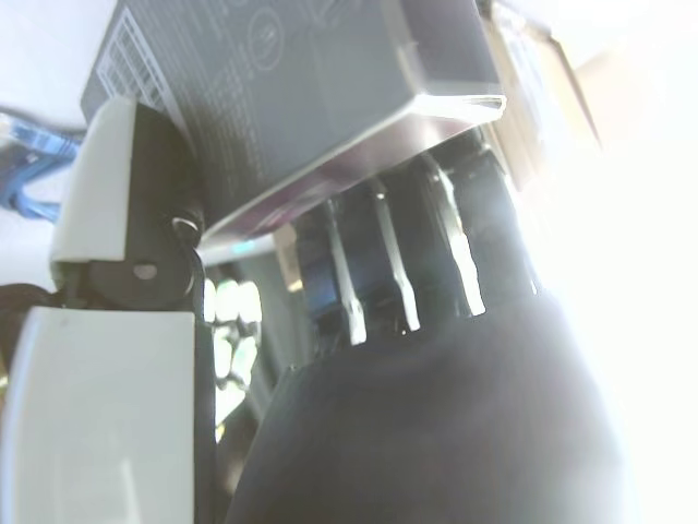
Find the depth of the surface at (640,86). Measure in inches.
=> 13.8 inches.
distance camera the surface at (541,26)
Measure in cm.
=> 27.3 centimeters.
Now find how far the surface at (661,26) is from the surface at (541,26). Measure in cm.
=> 14.4 centimeters.
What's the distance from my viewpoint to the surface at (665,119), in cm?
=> 34.8 centimeters.
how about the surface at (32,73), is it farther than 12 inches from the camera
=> No.
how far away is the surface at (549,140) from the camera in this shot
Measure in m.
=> 0.215 meters.
